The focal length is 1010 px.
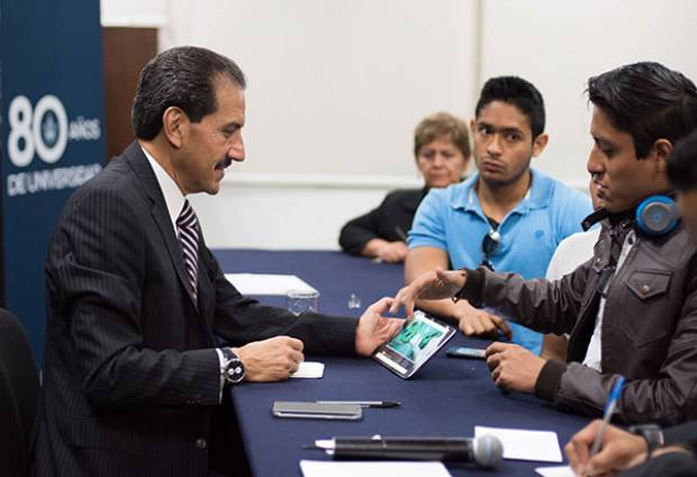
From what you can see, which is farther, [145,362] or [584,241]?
[584,241]

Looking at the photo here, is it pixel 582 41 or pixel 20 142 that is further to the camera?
pixel 582 41

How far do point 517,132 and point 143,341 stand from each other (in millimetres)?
1875

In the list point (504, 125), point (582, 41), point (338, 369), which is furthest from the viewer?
point (582, 41)

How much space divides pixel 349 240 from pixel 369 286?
0.93m

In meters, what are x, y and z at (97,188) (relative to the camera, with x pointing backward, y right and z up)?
(-2.32, -0.58, 0.12)

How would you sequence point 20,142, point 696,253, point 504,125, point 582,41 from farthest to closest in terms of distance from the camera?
point 582,41 > point 20,142 > point 504,125 > point 696,253

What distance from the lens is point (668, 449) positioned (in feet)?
5.10

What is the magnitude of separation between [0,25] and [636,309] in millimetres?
3282

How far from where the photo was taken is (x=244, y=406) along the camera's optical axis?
2.20 m

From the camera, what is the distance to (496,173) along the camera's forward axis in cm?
368

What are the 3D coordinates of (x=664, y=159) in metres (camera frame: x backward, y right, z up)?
(-2.09, 0.65, 0.16)

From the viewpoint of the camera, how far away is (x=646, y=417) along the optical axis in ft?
6.40

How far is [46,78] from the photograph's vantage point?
4.78m

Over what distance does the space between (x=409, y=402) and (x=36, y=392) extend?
1.02m

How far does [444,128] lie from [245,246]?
2.25 metres

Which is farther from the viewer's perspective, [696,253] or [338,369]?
[338,369]

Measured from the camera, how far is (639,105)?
2.10 metres

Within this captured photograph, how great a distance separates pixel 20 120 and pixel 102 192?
7.97 feet

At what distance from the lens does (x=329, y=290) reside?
151 inches

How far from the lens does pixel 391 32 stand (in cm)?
673

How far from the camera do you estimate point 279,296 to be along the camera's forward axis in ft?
11.8

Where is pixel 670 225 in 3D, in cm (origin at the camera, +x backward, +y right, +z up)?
(-205, 65, 3)
